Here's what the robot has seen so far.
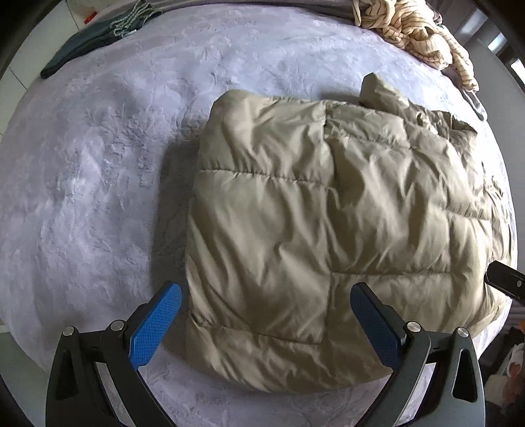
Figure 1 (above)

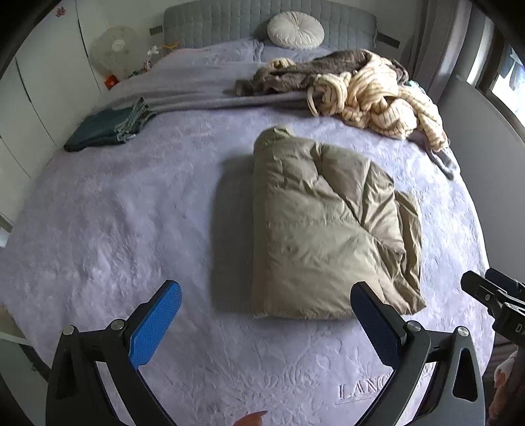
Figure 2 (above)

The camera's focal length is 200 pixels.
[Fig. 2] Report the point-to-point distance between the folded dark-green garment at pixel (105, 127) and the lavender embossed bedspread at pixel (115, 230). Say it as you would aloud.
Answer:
Forty-four centimetres
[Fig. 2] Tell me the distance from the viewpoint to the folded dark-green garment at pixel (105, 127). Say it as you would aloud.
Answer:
Forty-nine centimetres
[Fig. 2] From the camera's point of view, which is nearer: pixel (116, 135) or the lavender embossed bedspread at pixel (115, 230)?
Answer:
The lavender embossed bedspread at pixel (115, 230)
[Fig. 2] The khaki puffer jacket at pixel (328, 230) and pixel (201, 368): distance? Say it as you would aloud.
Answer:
Twenty-eight centimetres
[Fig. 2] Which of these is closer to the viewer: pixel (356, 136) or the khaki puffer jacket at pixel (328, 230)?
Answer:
The khaki puffer jacket at pixel (328, 230)
